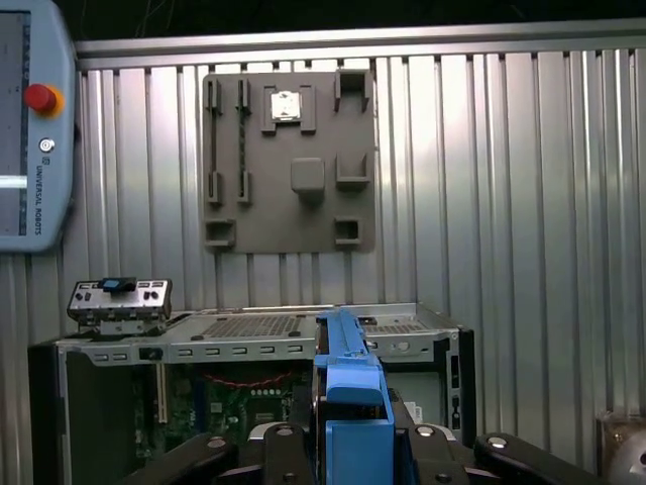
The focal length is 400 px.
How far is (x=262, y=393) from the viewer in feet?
1.537

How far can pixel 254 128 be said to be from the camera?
477 mm

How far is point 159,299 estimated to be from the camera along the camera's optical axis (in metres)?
0.358

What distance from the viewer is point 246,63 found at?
0.491 m

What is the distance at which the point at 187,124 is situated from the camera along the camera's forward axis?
1.605ft

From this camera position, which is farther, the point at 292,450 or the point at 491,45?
the point at 491,45

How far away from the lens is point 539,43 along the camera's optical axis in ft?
1.589

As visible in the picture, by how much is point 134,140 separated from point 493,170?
0.442m

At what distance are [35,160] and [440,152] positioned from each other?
0.477 m

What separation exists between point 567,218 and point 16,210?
2.160 feet

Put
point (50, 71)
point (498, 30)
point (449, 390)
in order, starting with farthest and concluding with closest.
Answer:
1. point (498, 30)
2. point (50, 71)
3. point (449, 390)

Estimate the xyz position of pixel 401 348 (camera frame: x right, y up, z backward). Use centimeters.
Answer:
(6.2, -7.9, -31.6)

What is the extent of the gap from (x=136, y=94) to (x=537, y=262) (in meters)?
0.535

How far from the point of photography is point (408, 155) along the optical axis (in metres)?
0.491

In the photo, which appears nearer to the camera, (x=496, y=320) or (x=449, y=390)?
(x=449, y=390)

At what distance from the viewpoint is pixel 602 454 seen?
48.1 cm

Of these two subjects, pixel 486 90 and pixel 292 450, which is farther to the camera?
pixel 486 90

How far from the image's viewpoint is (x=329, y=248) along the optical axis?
0.483 metres

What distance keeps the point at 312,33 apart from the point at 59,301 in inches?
17.97

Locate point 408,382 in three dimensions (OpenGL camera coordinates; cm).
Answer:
(7.0, -11.1, -33.0)

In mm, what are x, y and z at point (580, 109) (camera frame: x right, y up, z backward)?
(317, 170, -486)

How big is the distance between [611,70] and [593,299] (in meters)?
0.283

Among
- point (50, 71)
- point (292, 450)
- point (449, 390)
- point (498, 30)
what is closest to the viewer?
point (292, 450)
